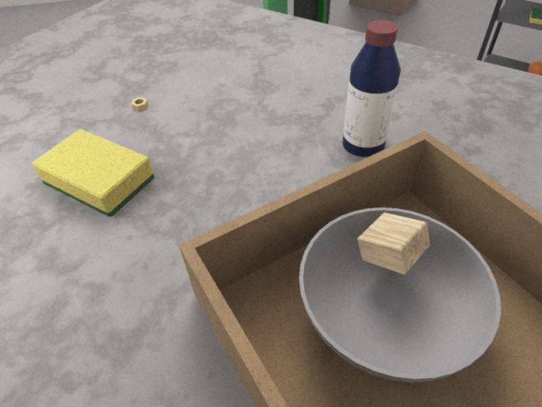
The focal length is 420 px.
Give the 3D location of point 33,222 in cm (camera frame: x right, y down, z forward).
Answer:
(-25.4, 2.0, 44.7)

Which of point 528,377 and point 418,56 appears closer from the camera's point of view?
point 528,377

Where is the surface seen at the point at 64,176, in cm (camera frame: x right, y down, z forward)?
(-22.1, -2.9, 44.7)

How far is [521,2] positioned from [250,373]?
87.46 inches

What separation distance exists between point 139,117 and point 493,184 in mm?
438

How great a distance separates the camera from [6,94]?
0.622m

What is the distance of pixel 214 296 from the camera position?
29.3cm

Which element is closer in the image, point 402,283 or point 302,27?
point 402,283

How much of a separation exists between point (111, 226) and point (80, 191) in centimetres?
5.0

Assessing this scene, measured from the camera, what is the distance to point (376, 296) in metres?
0.363

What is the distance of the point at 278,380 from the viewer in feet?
1.057

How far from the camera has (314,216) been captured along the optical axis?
385 mm

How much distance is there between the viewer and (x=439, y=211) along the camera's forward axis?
423 mm

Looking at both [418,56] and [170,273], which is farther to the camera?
[418,56]

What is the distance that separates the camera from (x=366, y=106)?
447 millimetres

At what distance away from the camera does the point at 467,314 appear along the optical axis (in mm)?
329

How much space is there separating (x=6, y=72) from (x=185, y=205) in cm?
44.3
